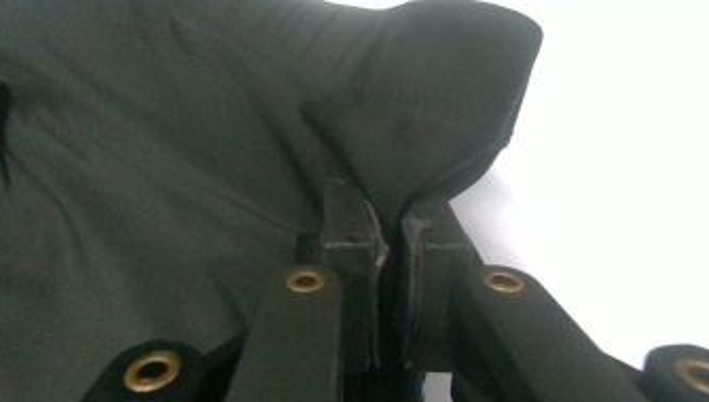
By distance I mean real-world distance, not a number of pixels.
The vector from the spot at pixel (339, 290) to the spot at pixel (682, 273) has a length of 11.6 centimetres.
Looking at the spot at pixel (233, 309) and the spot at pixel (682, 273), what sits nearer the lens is the spot at pixel (233, 309).
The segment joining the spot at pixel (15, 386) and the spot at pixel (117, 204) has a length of 5.3 centimetres.
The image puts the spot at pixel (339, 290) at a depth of 7.0 centimetres.
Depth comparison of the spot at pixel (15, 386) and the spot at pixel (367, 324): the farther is the spot at pixel (15, 386).
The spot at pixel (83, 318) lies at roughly 12.2 centimetres from the camera.
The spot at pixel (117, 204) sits 13.5 centimetres from the camera.
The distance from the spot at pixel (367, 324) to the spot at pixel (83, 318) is 8.8 centimetres.
